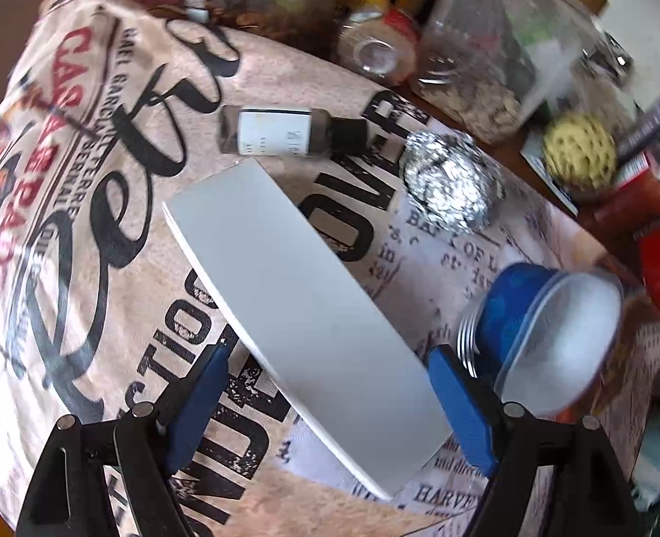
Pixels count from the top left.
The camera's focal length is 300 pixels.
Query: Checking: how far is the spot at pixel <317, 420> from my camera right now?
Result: About 9.8 cm.
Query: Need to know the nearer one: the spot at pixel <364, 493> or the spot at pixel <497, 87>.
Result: The spot at pixel <364, 493>.
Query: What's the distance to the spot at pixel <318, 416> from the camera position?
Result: About 9.8 cm.
